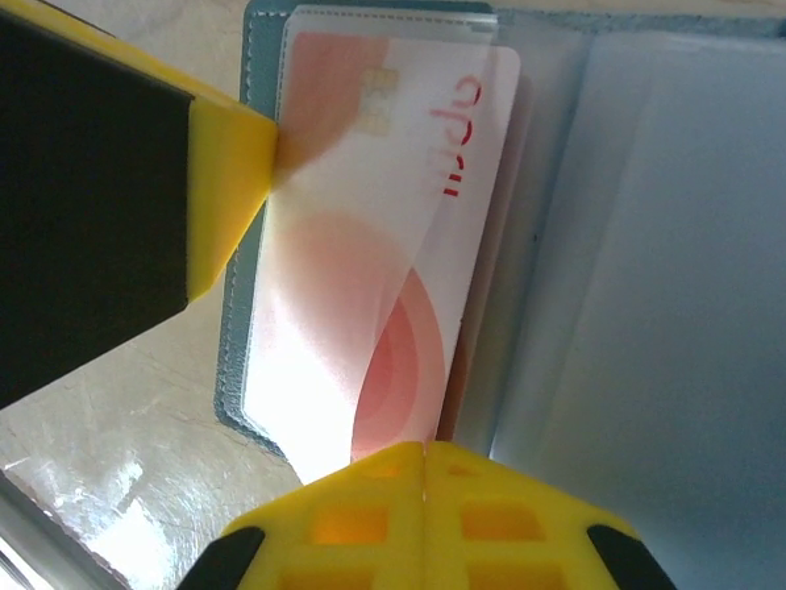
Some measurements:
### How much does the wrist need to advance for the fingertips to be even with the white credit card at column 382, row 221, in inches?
0.8in

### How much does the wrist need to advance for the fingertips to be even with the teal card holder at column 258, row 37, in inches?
2.3in

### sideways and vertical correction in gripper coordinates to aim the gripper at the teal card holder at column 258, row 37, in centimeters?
left: 3.6cm and up: 7.0cm

